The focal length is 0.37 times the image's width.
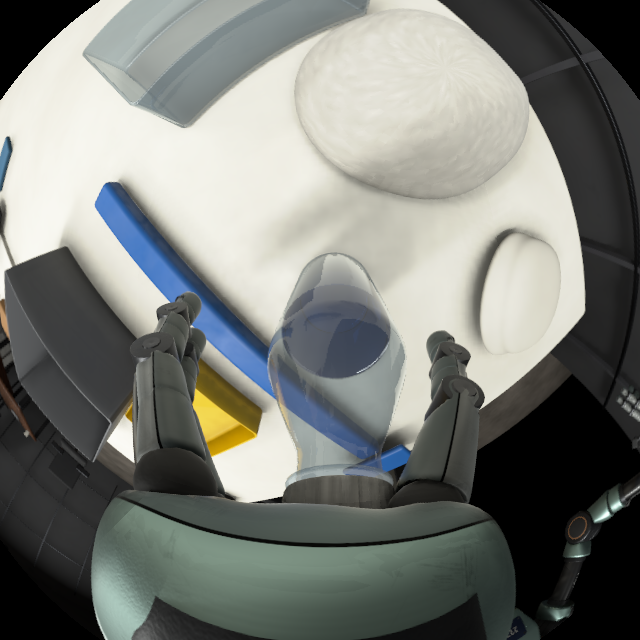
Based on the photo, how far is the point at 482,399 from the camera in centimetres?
7.0

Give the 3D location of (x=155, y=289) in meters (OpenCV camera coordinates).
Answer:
(-0.208, -0.038, 0.243)

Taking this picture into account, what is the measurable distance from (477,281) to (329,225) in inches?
7.46

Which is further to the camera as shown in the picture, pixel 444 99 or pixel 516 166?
pixel 516 166

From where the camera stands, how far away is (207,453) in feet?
0.203

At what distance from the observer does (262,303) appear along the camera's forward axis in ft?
0.828

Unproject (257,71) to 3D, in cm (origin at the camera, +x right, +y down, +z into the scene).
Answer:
(-6.5, -25.7, 13.6)

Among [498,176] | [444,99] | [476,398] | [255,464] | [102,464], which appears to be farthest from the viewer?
[102,464]

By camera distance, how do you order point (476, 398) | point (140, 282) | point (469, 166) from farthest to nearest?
1. point (140, 282)
2. point (469, 166)
3. point (476, 398)

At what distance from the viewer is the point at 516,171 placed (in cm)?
17.2

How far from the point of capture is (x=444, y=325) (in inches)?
10.38

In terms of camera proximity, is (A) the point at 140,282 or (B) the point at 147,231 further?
(A) the point at 140,282

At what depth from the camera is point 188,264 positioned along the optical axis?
9.09 inches

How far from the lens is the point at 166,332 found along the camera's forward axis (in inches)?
2.98

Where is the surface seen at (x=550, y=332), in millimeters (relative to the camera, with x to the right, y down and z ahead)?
(409, 22, 270)

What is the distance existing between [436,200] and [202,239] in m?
0.251

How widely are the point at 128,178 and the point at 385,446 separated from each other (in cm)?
56.9

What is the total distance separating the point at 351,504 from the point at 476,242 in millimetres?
278

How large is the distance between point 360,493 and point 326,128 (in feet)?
0.778

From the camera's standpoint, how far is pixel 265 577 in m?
0.015

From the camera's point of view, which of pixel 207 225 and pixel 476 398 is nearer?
pixel 476 398

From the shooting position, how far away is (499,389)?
320 millimetres

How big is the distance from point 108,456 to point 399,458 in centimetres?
439.3
